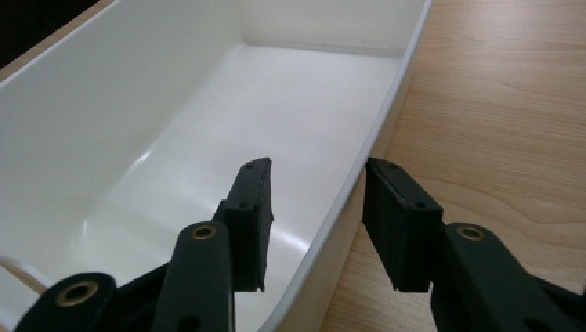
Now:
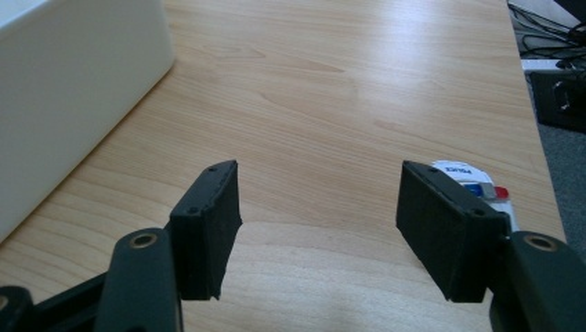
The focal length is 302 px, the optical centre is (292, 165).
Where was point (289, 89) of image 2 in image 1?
[535, 74]
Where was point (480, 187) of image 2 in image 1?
out of view
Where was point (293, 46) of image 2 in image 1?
[515, 28]
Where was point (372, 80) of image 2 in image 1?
out of view
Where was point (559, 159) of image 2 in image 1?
out of view
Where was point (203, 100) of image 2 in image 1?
[438, 94]
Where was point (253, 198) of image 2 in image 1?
[556, 196]
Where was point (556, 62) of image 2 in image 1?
out of view
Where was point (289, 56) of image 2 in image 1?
[515, 39]
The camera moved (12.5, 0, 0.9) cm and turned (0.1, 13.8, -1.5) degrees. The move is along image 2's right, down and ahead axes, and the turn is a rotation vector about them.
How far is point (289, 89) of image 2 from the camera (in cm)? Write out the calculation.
Match in image 1: (535, 74)
Lens distortion: small
Without the rotation = (535, 74) rotated by (-0.1, -13.8, 1.5) degrees = (435, 92)
Parallax in x = 435 - 289 = 146 px
Pixels from centre = 435 - 292 = 143 px
Depth = (focal length * move right - pixels from centre * move ahead) / parallax = (302 * 12.5 - 143 * 0.9) / 146 = (3775 - 128.7) / 146 = 3646.3 / 146 = 25.0 cm
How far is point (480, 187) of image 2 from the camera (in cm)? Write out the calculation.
Match in image 1: out of view, so can't triangulate
Depth by eye ≈ 14.5 cm
